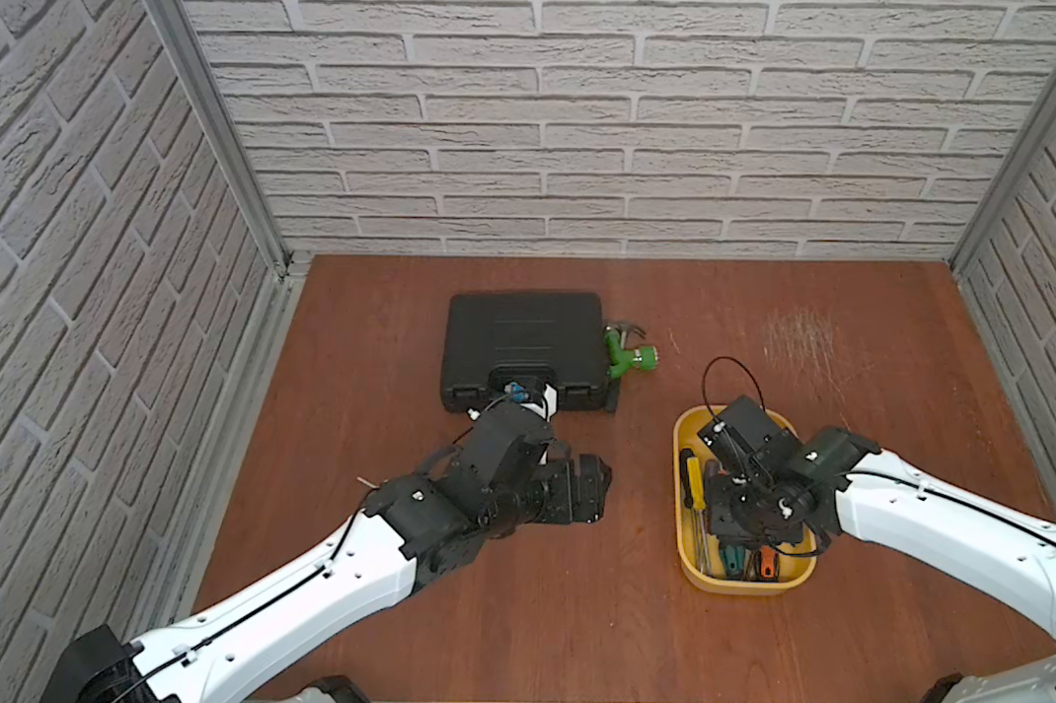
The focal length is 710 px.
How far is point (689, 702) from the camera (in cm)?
79.6
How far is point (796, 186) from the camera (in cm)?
116.0
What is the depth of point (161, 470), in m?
0.938
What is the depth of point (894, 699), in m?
0.809
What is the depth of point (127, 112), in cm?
85.7
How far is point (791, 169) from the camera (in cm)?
112.6
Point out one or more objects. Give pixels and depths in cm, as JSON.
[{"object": "green plastic nozzle tool", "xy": [622, 360], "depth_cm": 106.6}]
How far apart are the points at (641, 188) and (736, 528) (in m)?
0.602
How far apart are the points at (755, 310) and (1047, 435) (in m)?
0.456
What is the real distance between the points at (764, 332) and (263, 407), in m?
0.770
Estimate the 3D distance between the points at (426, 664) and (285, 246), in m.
0.762
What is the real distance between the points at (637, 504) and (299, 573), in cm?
53.1
